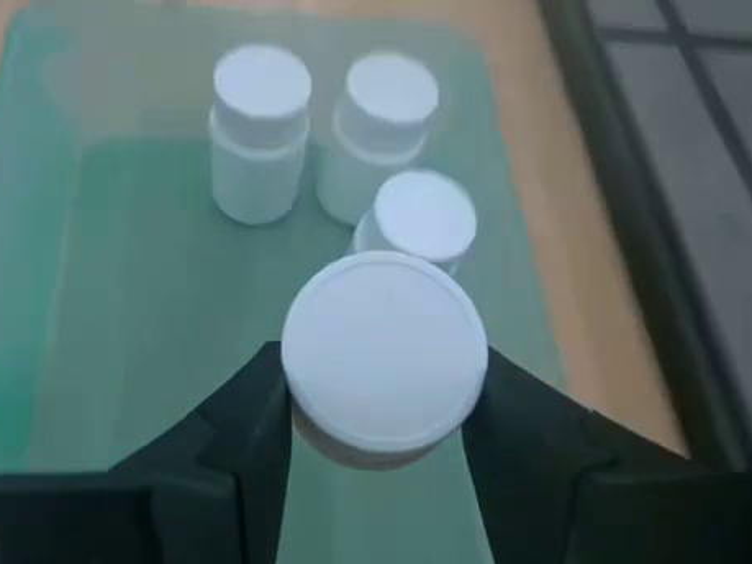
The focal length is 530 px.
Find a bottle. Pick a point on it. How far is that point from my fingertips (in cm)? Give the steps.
Where the fingertips would meet: at (366, 384), depth ~ 10.9 cm
Bottle: at (261, 76), depth ~ 17.7 cm
Ahead = object depth - fingertip depth = 17.7 - 10.9 = 6.8 cm
Right of the fingertips ~ -2.8 cm
Down from the fingertips ~ -9.1 cm
Total distance = sqrt(ahead**2 + right**2 + down**2) = sqrt(6.8**2 + (-2.8)**2 + (-9.1)**2) = 11.7 cm
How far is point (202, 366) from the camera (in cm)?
20.4
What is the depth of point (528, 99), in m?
0.288
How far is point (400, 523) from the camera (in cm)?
19.1
